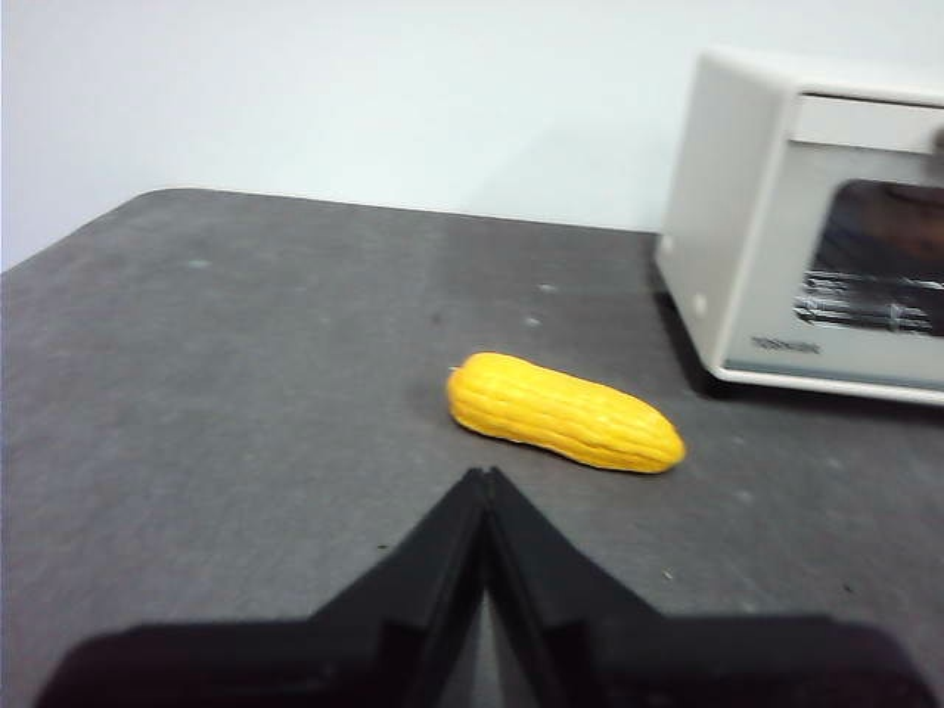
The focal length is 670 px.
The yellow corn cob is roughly 4 cm across.
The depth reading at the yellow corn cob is 37 cm.
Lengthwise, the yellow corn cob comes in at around 14 cm.
